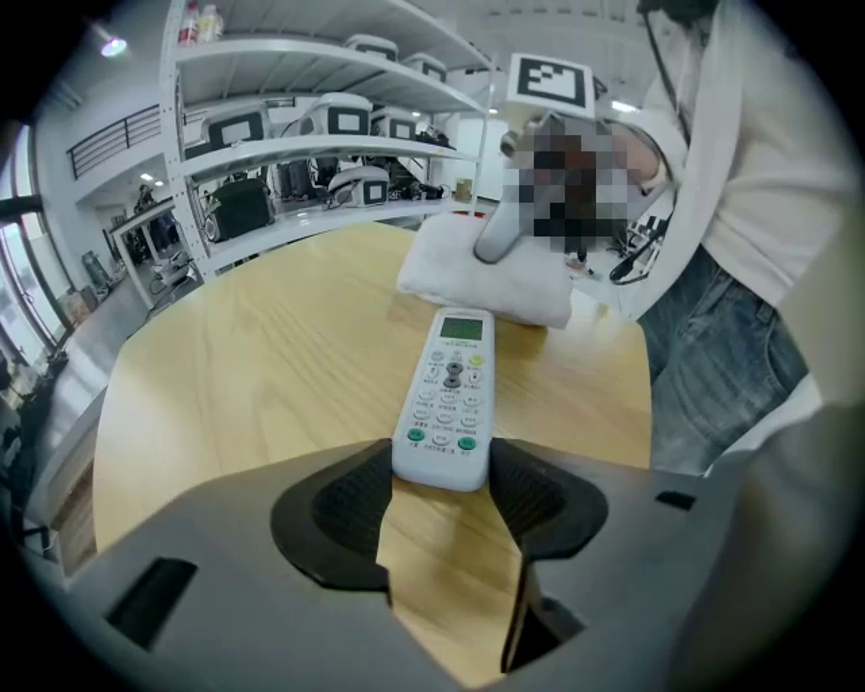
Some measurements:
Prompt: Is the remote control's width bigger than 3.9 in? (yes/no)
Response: No.

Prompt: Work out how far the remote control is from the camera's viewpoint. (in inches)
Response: About 4.2 in.

